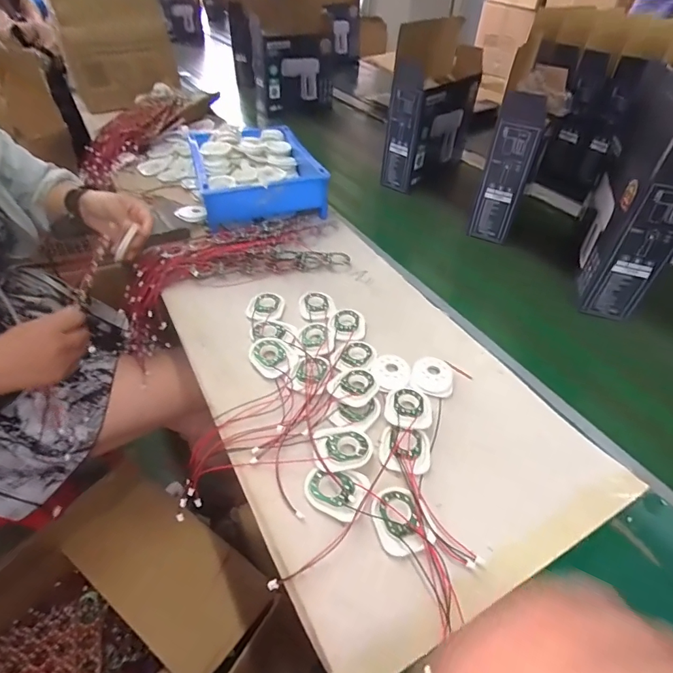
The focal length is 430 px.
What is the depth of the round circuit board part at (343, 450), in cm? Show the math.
Edge pixels: (314, 450), (373, 450)
Real size ≈ 5.8 cm
Apparent size = 373 − 314 = 59 px
Distance = focal length × real size ÷ apparent size = 430 × 5.8 ÷ 59 = 42.3 cm
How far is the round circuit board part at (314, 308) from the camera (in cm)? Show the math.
Edge pixels: (298, 306), (335, 307)
Real size ≈ 5.1 cm
Apparent size = √((335 − 298)² + (307 − 306)²) = 37 px
Distance = focal length × real size ÷ apparent size = 430 × 5.1 ÷ 37 = 59.3 cm
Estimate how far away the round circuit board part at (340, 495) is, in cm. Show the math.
Edge pixels: (307, 476), (361, 502)
Real size ≈ 5.5 cm
Apparent size = √((361 − 307)² + (502 − 476)²) = 60 px
Distance = focal length × real size ÷ apparent size = 430 × 5.5 ÷ 60 = 39.4 cm
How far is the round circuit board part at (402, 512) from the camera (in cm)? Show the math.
Edge pixels: (398, 489), (398, 538)
Real size ≈ 4.3 cm
Apparent size = 538 − 489 = 49 px
Distance = focal length × real size ÷ apparent size = 430 × 4.3 ÷ 49 = 37.7 cm
